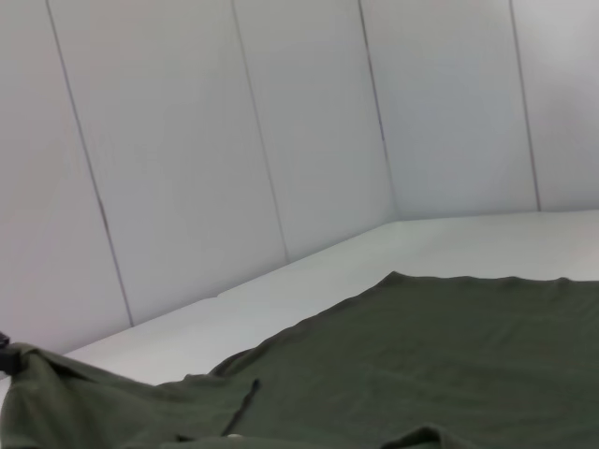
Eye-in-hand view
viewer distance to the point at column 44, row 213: 934 millimetres
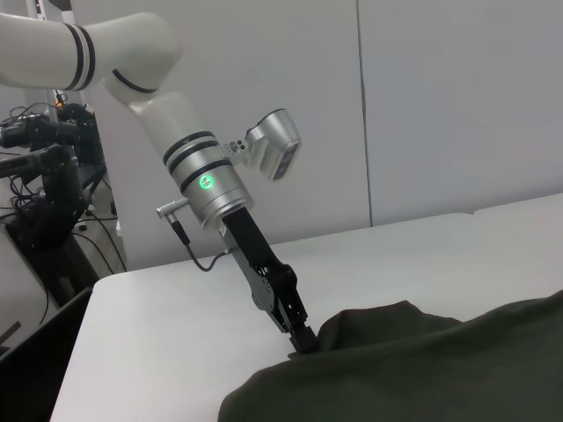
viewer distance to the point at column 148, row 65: 517 millimetres
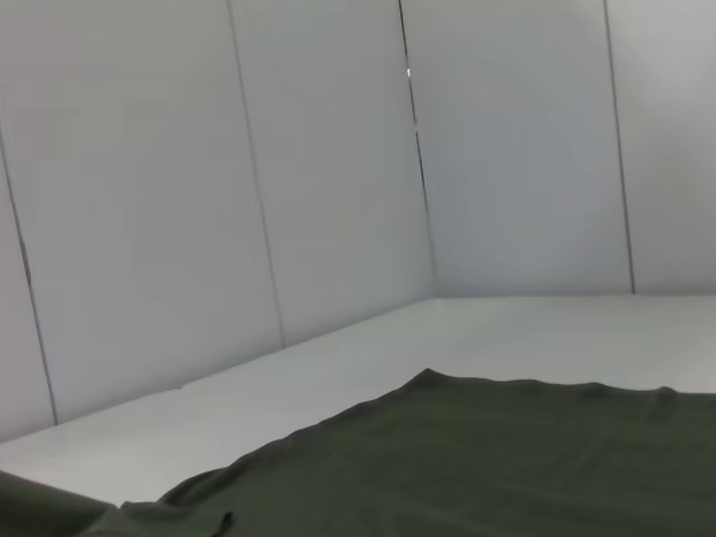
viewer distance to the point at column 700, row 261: 1176 millimetres
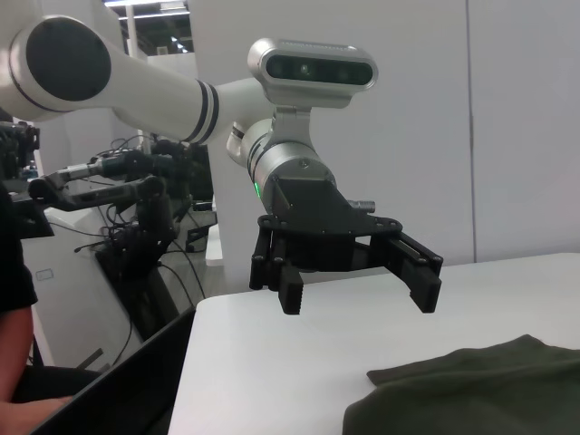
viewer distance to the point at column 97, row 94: 433 millimetres
